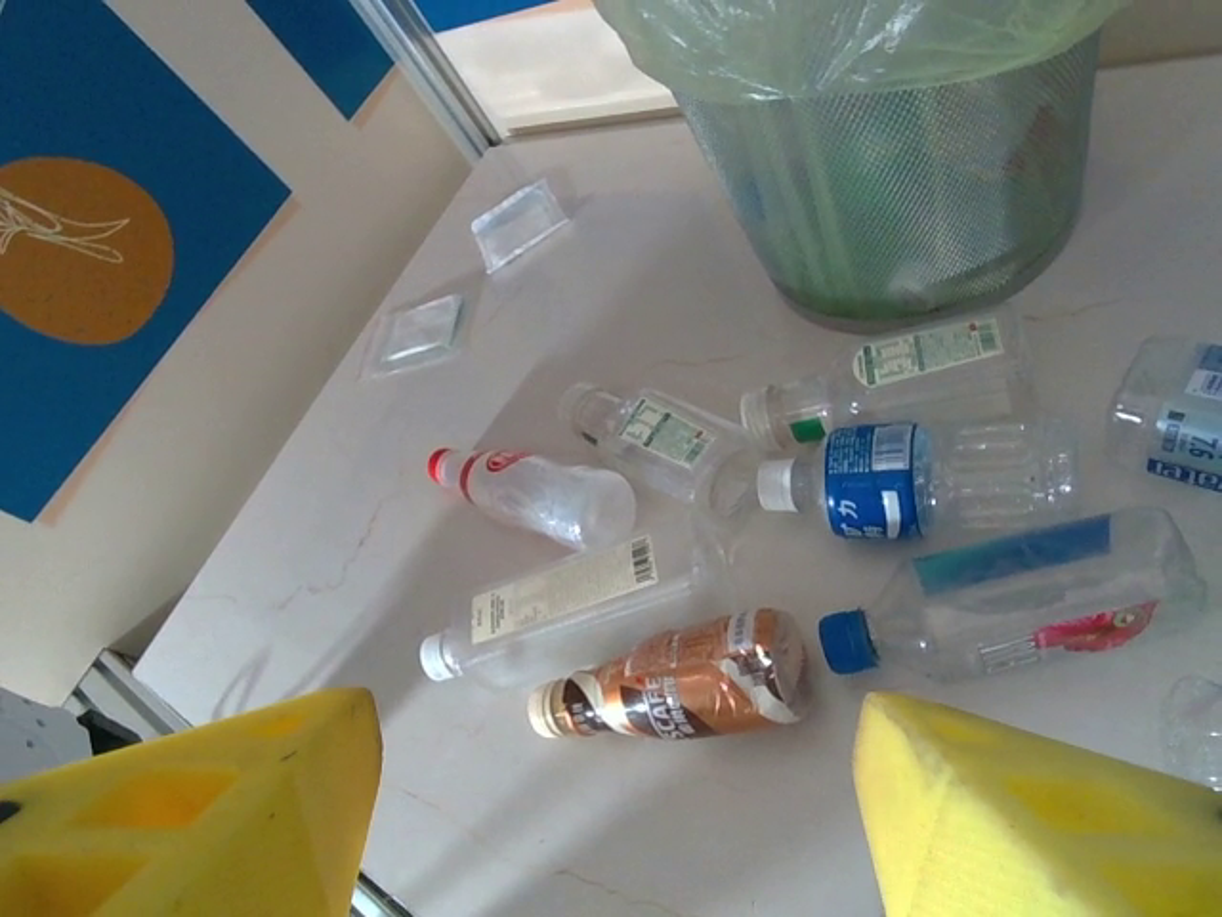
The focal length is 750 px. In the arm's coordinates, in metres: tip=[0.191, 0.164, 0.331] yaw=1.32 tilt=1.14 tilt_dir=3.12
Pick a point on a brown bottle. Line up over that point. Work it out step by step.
Brown bottle: at (669, 698)
Spot straight below the gripper: below the image
Gap right in the image ≈ -0.101 m
Gap up in the image ≈ 0.097 m
Image right, in the arm's axes = (cos(yaw), sin(yaw)) = (cos(1.32), sin(1.32)) = (0.248, 0.969)
Image up, in the arm's axes = (-sin(yaw), cos(yaw)) = (-0.969, 0.248)
Move = gap right × image right + gap up × image up = -0.101 × (0.248, 0.969) + 0.097 × (-0.969, 0.248) = (-0.119, -0.074) m
Target = tip + move = (0.191, 0.164) + (-0.119, -0.074) = (0.072, 0.090) m
Distance to move = √((-0.119)² + (-0.074)²) = 0.140 m
Lined up before moving (within 0.02 m)? 0.140 ≥ 0.02, so no
